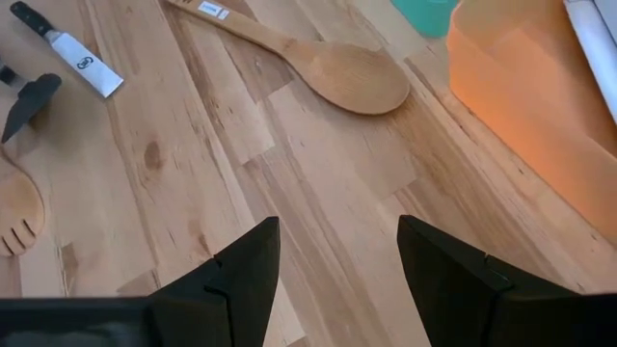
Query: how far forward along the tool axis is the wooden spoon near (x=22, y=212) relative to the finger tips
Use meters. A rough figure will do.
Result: Approximately 0.17 m.
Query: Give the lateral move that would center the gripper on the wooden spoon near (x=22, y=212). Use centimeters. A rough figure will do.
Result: 29 cm left.
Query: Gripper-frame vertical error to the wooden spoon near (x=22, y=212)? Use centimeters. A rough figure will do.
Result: 8 cm down.
